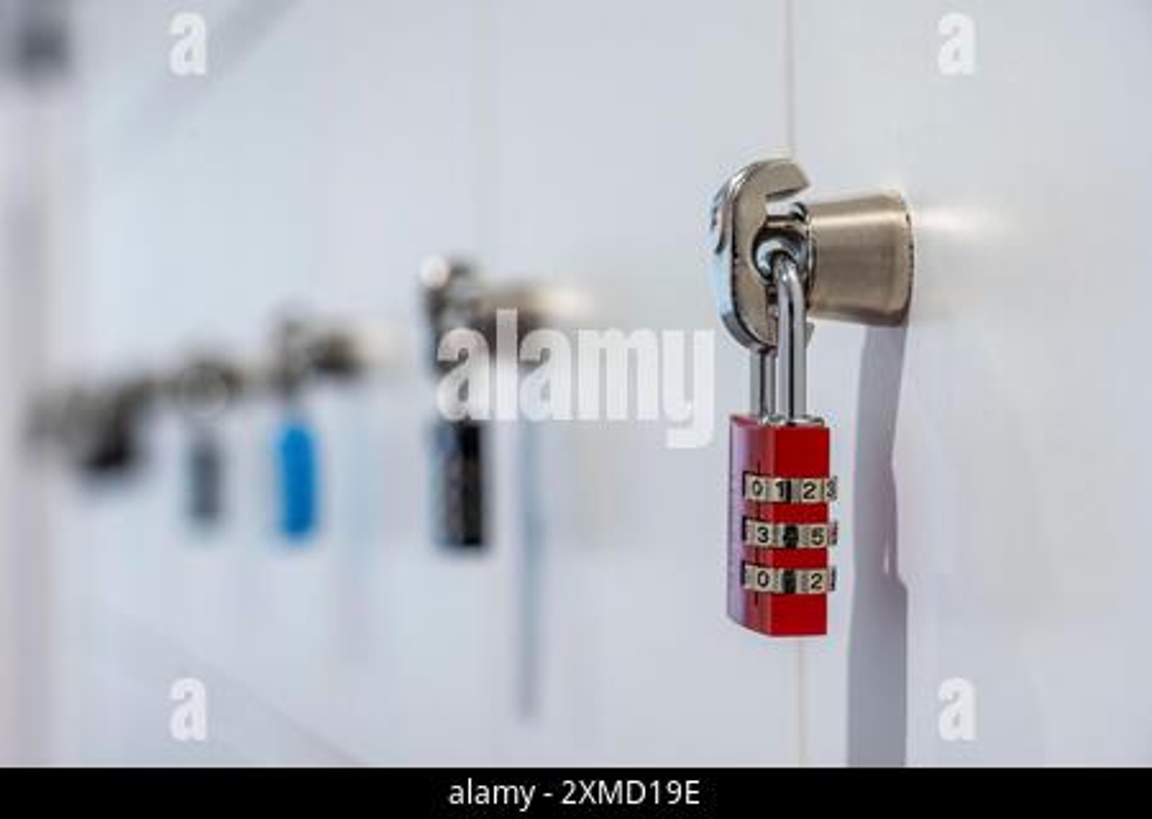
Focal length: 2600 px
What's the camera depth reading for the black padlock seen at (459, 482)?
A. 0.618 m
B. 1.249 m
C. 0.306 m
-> A.
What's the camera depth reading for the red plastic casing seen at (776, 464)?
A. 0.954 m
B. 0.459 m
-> B.
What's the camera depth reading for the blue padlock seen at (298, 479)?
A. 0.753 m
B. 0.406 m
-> A.
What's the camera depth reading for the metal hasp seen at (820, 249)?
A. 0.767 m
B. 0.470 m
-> B.
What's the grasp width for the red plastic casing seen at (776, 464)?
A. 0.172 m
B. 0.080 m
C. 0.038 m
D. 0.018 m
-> D.
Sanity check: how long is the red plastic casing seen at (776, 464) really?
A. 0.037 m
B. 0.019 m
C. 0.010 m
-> A.
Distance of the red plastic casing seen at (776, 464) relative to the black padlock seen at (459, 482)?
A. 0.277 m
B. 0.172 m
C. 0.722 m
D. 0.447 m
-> B.
